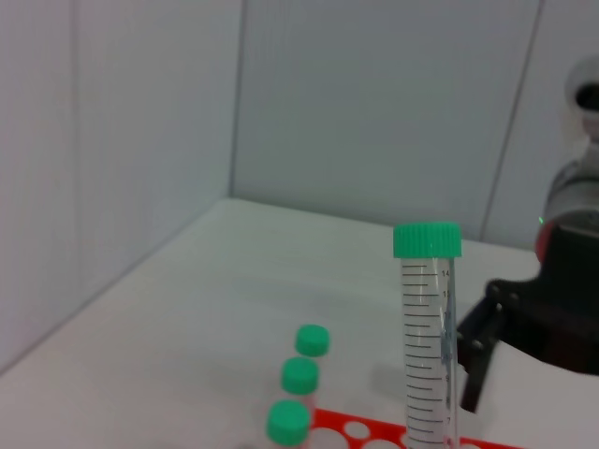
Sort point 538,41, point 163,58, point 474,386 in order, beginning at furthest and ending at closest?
point 538,41 → point 163,58 → point 474,386

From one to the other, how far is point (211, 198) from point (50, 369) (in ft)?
1.261

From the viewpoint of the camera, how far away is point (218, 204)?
833 mm

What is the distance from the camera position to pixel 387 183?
32.04 inches

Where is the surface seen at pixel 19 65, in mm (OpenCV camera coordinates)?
(-188, -111, 396)

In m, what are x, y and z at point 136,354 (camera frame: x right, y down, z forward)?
(-0.134, 0.109, 0.490)

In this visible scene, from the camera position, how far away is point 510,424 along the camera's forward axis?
46.2 cm

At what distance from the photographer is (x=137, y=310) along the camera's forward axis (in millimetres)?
553

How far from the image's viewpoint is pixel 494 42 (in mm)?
722

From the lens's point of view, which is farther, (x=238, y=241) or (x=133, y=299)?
(x=238, y=241)

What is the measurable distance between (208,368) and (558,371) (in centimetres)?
32.4

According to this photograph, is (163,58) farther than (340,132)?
No

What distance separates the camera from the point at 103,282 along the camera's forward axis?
0.572m

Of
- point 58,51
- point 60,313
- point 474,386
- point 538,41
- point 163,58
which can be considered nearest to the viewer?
point 474,386

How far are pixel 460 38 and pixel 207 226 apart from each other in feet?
1.328

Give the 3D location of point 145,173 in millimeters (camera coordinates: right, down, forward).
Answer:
(-156, -57, 603)

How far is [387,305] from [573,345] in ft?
1.083

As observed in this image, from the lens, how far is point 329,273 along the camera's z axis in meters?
0.670

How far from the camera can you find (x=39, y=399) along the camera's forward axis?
427 mm

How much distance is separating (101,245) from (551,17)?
1.929 ft

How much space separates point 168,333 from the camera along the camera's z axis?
523 millimetres

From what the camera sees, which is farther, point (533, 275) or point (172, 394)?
point (533, 275)

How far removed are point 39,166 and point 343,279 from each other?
35.1 centimetres
